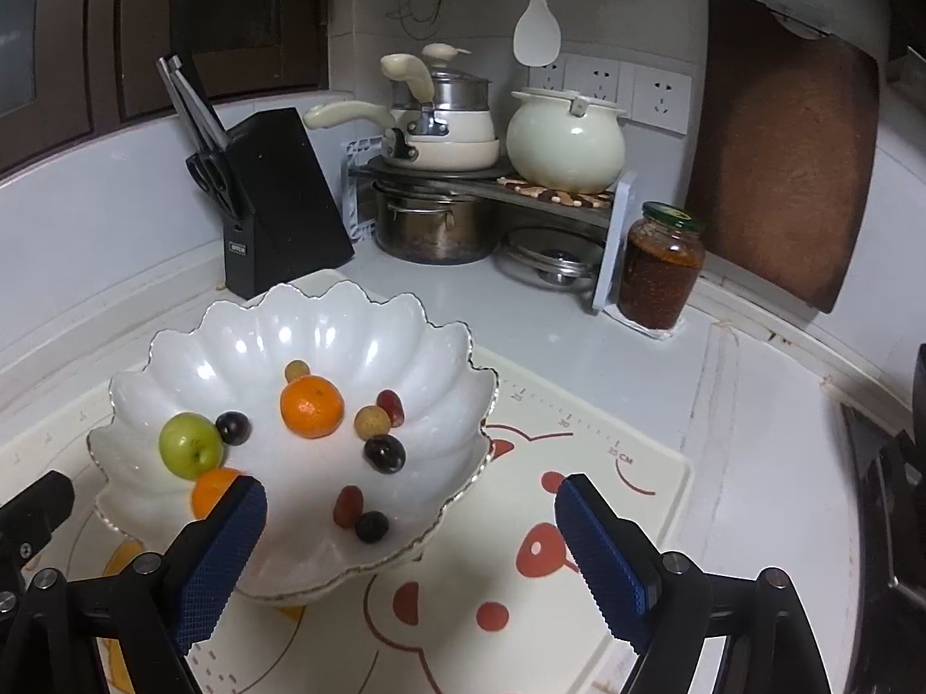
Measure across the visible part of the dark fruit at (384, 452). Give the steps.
Physical size ≈ 2.8 cm
Edge pixels: (370, 438), (400, 468)
Size in pixels = √((400 − 370)² + (468 − 438)²) = 42 px
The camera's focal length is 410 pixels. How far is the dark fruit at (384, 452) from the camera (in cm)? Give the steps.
Depth = focal length × physical size / size in pixels = 410 × 2.8 / 42 = 27.3 cm
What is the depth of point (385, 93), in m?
0.574
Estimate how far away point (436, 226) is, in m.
0.528
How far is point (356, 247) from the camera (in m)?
0.623
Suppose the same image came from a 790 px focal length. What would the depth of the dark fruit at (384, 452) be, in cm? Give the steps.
Depth = focal length × physical size / size in pixels = 790 × 2.8 / 42 = 52.7 cm
